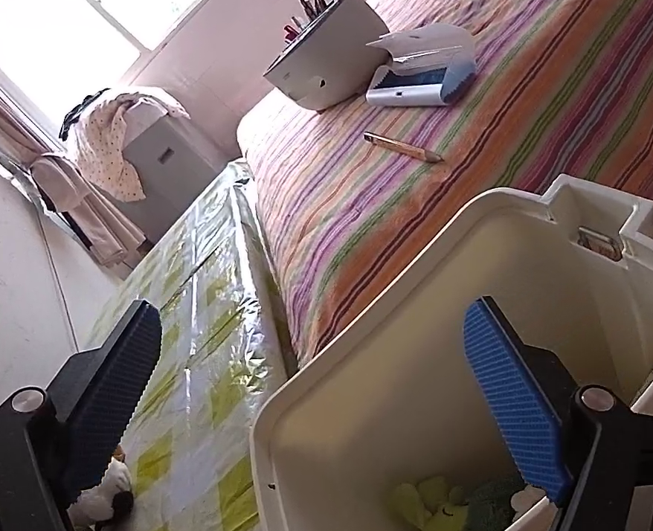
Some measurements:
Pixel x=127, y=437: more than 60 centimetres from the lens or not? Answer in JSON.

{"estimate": false}

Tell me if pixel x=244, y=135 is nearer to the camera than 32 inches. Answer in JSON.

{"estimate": false}

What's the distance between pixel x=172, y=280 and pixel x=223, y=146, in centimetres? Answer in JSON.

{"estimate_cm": 212.5}

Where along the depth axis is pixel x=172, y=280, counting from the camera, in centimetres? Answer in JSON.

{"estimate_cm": 74.7}

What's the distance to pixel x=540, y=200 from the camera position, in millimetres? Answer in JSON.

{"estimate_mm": 214}

